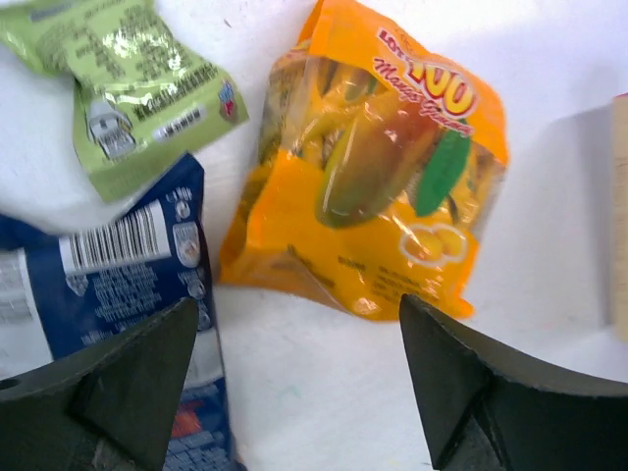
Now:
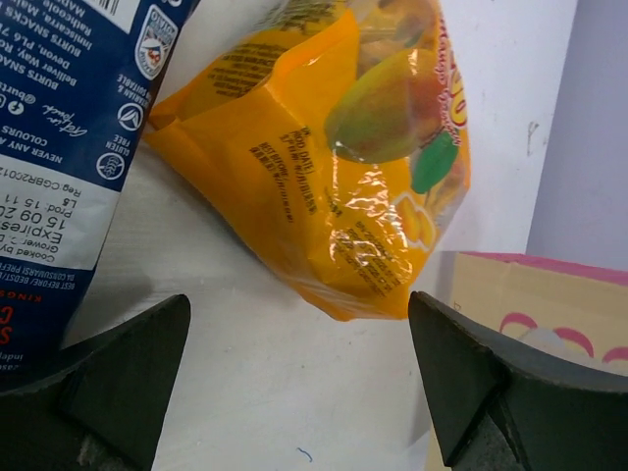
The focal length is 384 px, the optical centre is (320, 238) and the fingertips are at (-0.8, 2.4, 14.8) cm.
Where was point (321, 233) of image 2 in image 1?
[349, 293]
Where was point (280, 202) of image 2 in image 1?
[313, 284]
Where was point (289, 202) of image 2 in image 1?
[317, 283]
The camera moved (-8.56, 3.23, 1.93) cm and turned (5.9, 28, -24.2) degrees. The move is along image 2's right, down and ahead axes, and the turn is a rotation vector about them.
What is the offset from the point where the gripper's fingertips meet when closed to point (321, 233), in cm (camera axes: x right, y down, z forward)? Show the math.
Same point in image 1: (349, 293)
Lens distortion: small
Corrected for the turn = (349, 293) rotated by (-5.9, -28, 24.2) degrees = (117, 307)
Shift in x = 117 − 321 = -204 px
Pixels from centre = 117 − 320 = -203 px
Depth = (focal length × move right − pixels from centre × move ahead) / shift = (384 × (-8.56) − (-203) × 1.93) / (-204) = (-3287.04 − (-391.79)) / (-204) = -2895.25 / (-204) = 14.2 cm
Right of the camera = (x − centre x) × depth / focal length = (321 − 320) × 14.2 / 384 = 0.0 cm
Down from the camera = (y − centre y) × depth / focal length = (233 − 238) × 14.2 / 384 = -0.2 cm
Offset = (right, down, depth) − fingertips = (0.0, -0.2, 14.2) − (-0.8, 2.4, 14.8) = (0.8, -2.6, -0.6) cm
Is that point where the fingertips would close? no
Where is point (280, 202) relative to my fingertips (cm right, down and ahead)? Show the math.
Same point in image 1: (313, 284)
Lens distortion: small
Corrected for the turn = (313, 284) rotated by (-5.9, -28, 24.2) degrees = (78, 282)
Shift in x = 78 − 280 = -202 px
Pixels from centre = 78 − 320 = -242 px
Depth = (focal length × move right − pixels from centre × move ahead) / shift = (384 × (-8.56) − (-242) × 1.93) / (-202) = (-3287.04 − (-467.06)) / (-202) = -2819.98 / (-202) = 14.0 cm
Right of the camera = (x − centre x) × depth / focal length = (280 − 320) × 14.0 / 384 = -1.5 cm
Down from the camera = (y − centre y) × depth / focal length = (202 − 238) × 14.0 / 384 = -1.3 cm
Offset = (right, down, depth) − fingertips = (-1.5, -1.3, 14.0) − (-0.8, 2.4, 14.8) = (-0.7, -3.7, -0.8) cm
Is that point where the fingertips would close? no
